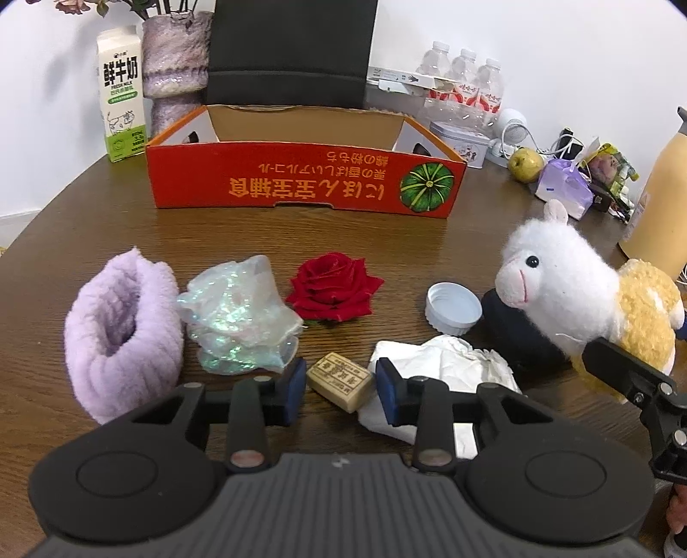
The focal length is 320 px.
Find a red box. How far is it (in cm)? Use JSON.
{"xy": [305, 182], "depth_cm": 29.9}
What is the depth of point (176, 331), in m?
0.133
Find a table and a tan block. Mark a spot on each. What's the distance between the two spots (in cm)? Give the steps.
Table: pixel (493, 223), depth ≈ 36.4 cm
Tan block: pixel (341, 381), depth ≈ 14.7 cm
Gap in the image plane ≈ 22.6 cm
Depth gap = 36.4 - 14.7 = 21.7 cm
Straight-line distance = sqrt(gap in the image plane^2 + depth gap^2) = sqrt(22.6^2 + 21.7^2) = 31.3 cm
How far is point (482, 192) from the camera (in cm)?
44.4
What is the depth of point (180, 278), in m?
0.224
